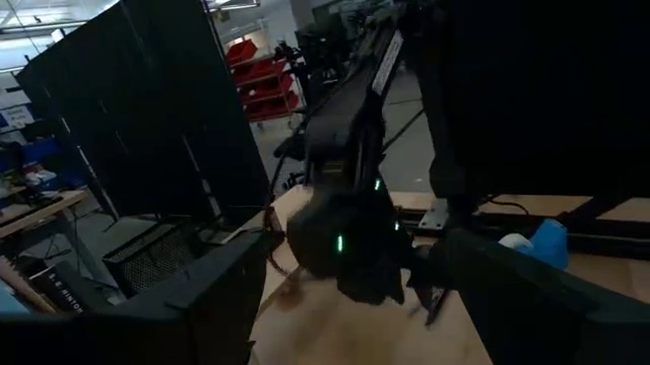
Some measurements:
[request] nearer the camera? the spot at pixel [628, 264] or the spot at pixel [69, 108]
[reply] spot at pixel [628, 264]
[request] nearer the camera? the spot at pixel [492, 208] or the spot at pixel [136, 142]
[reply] spot at pixel [492, 208]
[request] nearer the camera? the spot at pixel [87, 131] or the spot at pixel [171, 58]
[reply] spot at pixel [171, 58]
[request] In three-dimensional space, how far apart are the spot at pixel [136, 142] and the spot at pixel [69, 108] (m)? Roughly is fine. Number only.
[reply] 0.9
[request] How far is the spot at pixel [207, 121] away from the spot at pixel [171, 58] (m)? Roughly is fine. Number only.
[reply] 0.4
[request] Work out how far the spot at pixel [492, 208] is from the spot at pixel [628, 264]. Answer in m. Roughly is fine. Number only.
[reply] 0.2
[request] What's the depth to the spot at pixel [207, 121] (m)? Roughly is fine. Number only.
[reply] 2.0
